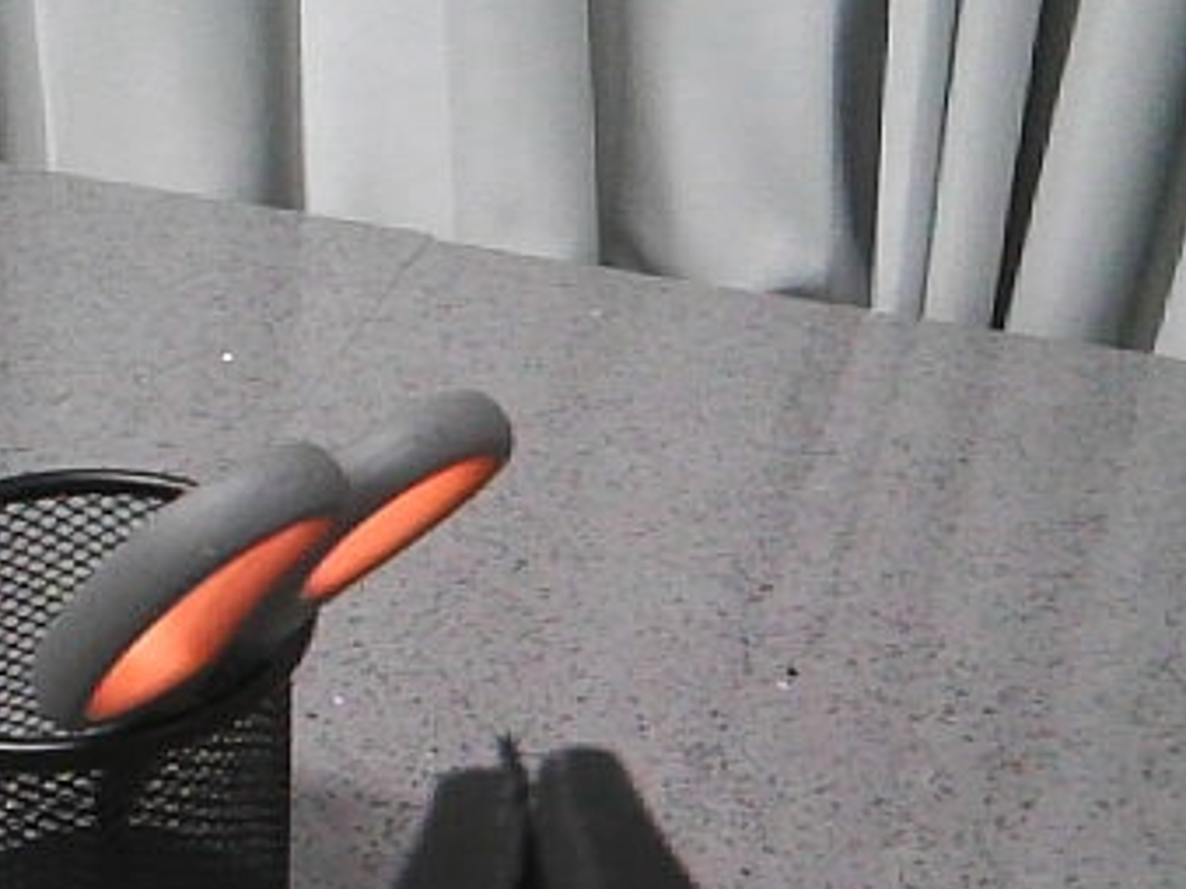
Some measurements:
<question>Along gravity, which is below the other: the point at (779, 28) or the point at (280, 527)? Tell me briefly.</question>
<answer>The point at (779, 28) is lower.</answer>
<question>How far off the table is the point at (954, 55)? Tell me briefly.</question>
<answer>Its height is 10.2 centimeters.</answer>
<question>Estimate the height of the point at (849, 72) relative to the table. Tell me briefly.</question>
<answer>It's 9.0 centimeters up.</answer>
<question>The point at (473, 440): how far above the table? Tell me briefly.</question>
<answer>Its height is 15.4 centimeters.</answer>
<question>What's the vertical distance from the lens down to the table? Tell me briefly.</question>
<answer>The camera is at 28.3 centimeters.</answer>
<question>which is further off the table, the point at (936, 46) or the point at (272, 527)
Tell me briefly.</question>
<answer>The point at (272, 527) is higher.</answer>
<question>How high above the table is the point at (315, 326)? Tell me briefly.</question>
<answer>Its height is 0.0 centimeters.</answer>
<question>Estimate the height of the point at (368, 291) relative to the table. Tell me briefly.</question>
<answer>Its height is 0.0 centimeters.</answer>
